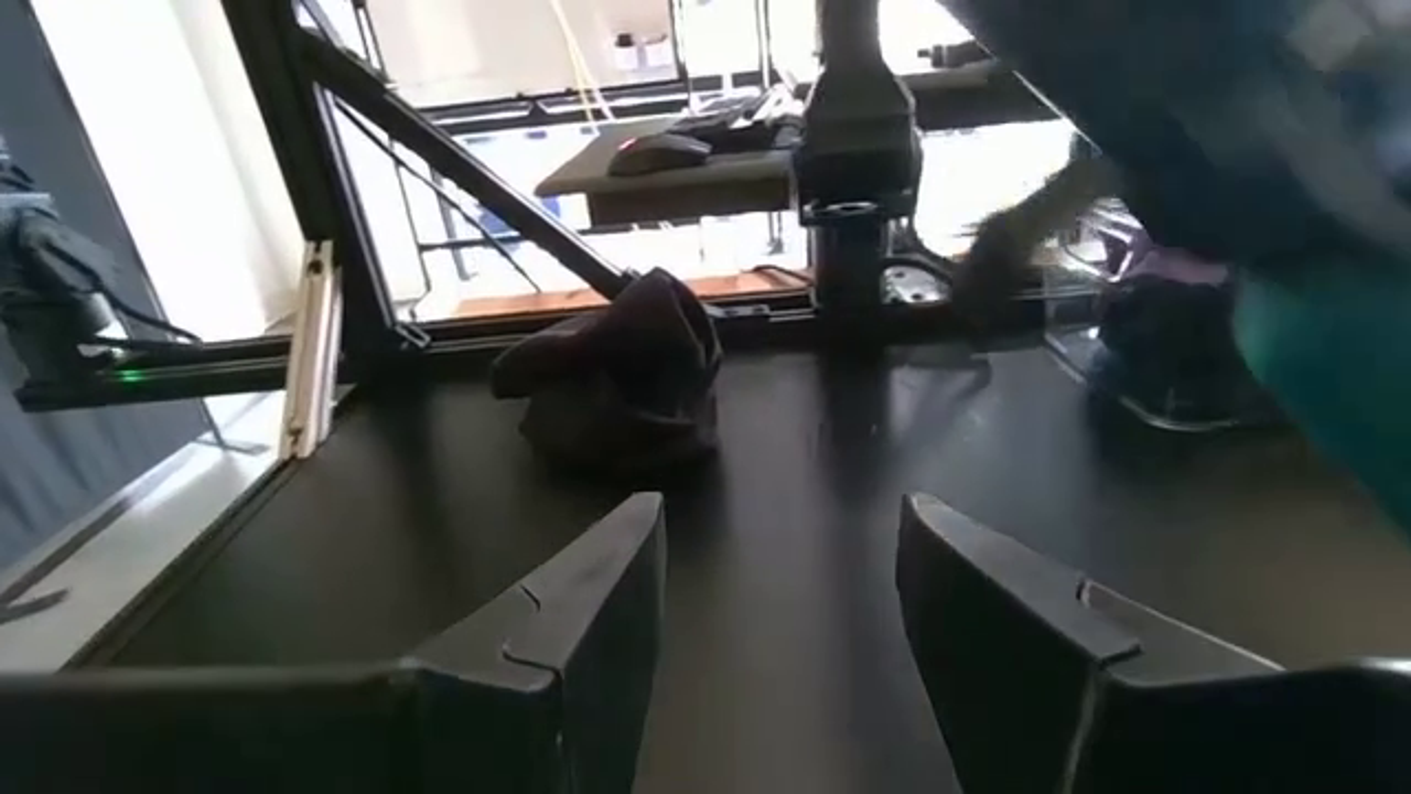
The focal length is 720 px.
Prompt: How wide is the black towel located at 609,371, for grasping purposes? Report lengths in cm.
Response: About 11.6 cm across.

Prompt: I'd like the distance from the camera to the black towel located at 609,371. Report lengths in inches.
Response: Its depth is about 14.5 in.

